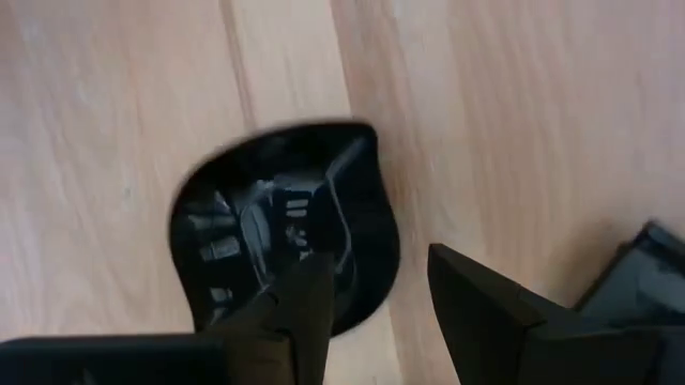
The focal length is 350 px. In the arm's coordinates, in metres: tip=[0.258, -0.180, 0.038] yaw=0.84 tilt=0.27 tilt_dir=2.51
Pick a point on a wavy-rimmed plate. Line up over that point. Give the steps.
Wavy-rimmed plate: at (284, 242)
Where the gripper would land: (373, 240)
Error right in the picture: about -0.035 m
Error up in the picture: about 0.000 m
Picture right, in the arm's axes = (cos(yaw), sin(yaw)) = (cos(0.84), sin(0.84)) = (0.667, 0.745)
Picture up, in the arm's axes = (-sin(yaw), cos(yaw)) = (-0.745, 0.667)
Move = error right * picture right + error up * picture up = -0.035 * (0.667, 0.745) + 0.000 * (-0.745, 0.667) = (-0.023, -0.026) m
Target = tip + move = (0.258, -0.180) + (-0.023, -0.026) = (0.235, -0.206) m
Length of the move = sqrt((-0.023)^2 + (-0.026)^2) = 0.035 m
Already lined up (within 0.02 m)? 0.035 >= 0.02, so no
